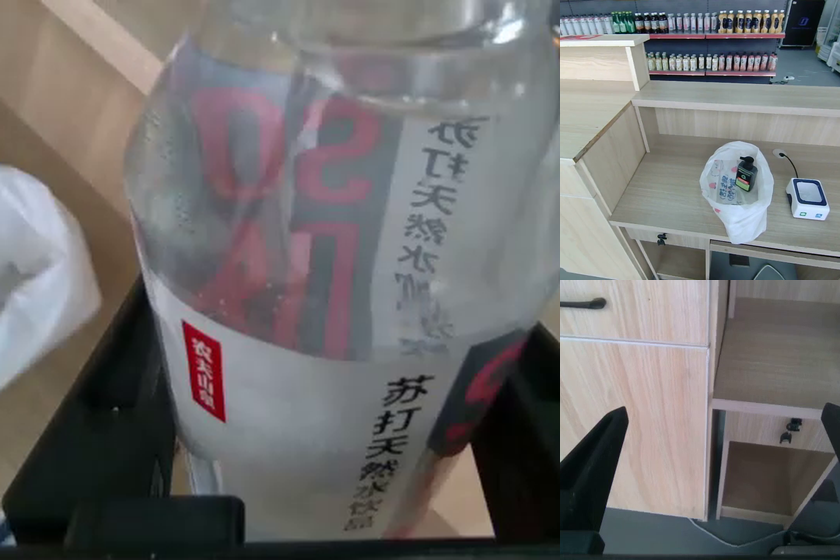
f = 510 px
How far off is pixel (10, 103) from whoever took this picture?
~604 mm
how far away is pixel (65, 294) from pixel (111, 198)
~227 mm
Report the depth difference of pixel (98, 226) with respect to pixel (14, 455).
~204 mm
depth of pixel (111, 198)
~581 mm
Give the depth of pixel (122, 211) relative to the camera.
~582 mm
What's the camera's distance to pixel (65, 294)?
~382 mm
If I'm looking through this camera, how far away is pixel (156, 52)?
~309 mm
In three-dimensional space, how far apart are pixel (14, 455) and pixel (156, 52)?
~309 mm
